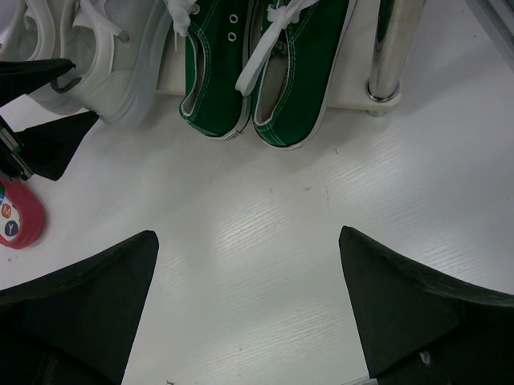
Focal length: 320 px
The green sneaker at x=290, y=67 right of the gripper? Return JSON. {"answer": true}
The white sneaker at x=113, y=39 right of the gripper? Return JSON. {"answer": false}
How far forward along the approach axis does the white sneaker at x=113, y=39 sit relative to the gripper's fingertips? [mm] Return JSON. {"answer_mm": 231}
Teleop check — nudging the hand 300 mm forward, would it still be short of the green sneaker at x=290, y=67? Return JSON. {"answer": false}
